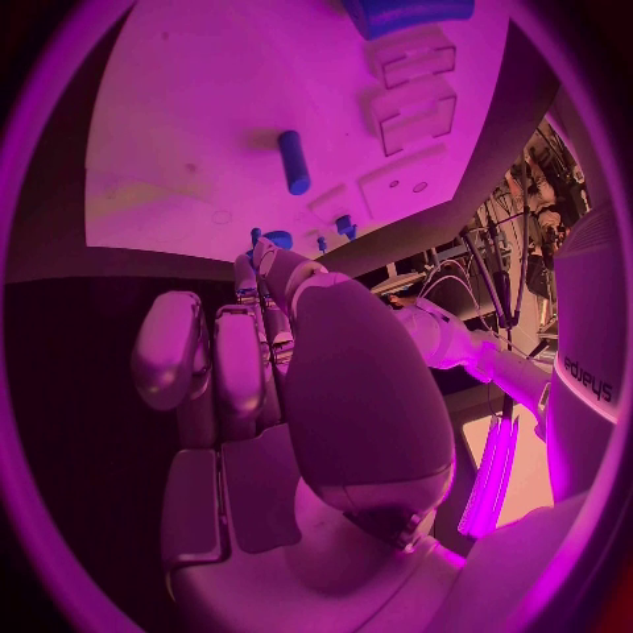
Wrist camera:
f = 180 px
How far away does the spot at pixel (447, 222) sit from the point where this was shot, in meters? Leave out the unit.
0.356
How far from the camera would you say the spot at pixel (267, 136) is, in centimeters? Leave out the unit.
10.4
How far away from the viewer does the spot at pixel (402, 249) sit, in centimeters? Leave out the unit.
51.7
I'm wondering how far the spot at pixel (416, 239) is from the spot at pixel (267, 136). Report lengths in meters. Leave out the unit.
0.479
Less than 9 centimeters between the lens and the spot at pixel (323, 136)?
Nope
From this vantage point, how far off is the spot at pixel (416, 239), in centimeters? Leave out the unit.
44.1
